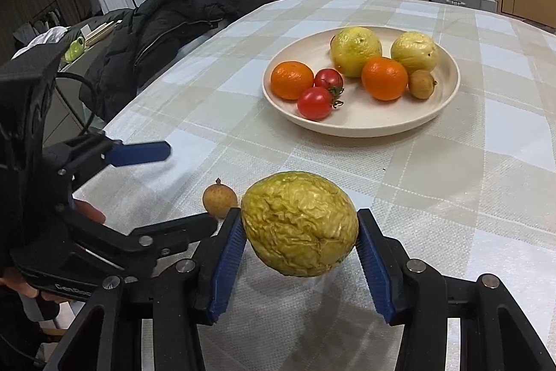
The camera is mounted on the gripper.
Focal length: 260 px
In a left-right mirrored copy of this photo, which side shows the cream plate seen at (x=362, y=117), right or left?
left
If this photo were mirrored left to right, would the part of the cream plate seen at (x=362, y=117) end up on the left half?
yes
